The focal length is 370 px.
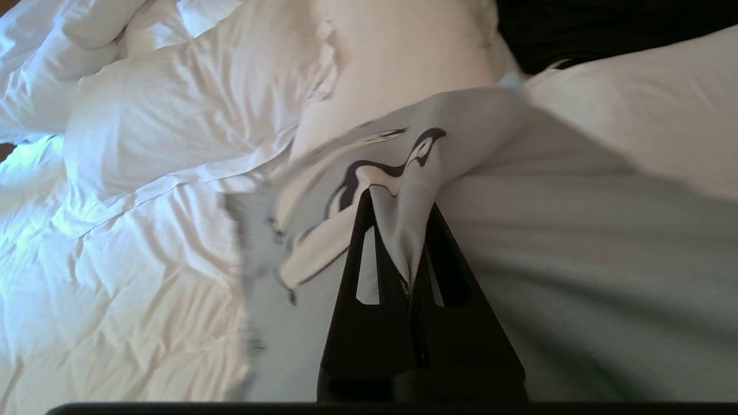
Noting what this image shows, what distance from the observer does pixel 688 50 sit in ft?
1.822

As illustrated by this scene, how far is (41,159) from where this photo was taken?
1102mm

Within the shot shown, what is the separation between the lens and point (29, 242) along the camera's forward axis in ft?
2.990

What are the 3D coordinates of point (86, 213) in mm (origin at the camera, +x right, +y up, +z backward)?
(-691, -12, -899)

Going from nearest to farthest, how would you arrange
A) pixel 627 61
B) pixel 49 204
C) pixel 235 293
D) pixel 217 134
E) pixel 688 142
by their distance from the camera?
pixel 688 142 → pixel 627 61 → pixel 235 293 → pixel 217 134 → pixel 49 204

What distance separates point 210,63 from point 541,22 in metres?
0.686

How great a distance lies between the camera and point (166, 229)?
81.0 centimetres

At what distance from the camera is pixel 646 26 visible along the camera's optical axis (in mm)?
641

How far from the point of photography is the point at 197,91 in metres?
0.780

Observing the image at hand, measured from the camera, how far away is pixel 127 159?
2.724 ft

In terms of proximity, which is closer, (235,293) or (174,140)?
(235,293)

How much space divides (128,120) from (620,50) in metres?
0.971

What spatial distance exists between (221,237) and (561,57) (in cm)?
73.3

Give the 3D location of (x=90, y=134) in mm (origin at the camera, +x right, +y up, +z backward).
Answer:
(-633, 169, -836)

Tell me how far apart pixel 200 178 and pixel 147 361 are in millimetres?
394

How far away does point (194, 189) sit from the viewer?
85.1 cm

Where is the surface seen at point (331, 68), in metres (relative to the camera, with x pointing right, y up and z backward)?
(-0.069, 0.251, -0.665)

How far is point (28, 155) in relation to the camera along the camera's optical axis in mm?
1135

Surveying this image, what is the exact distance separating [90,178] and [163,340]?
463mm

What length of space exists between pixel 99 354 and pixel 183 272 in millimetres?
199

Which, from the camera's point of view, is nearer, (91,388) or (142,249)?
(91,388)

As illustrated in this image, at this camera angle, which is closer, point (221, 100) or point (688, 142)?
point (688, 142)

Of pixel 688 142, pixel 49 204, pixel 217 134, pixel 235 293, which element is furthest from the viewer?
pixel 49 204
